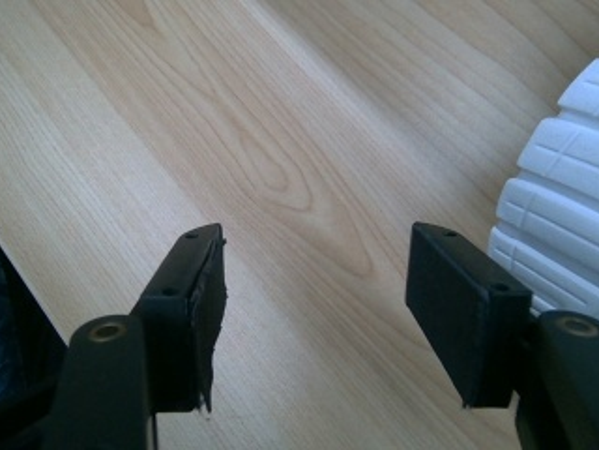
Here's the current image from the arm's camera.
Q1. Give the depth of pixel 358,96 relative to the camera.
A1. 7 inches from the camera.

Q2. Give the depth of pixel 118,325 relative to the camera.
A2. 3 inches from the camera.

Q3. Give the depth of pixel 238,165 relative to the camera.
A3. 7 inches from the camera.

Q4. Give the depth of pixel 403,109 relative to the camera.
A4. 7 inches from the camera.

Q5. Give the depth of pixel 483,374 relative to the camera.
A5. 3 inches from the camera.

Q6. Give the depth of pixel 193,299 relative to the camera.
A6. 3 inches from the camera.

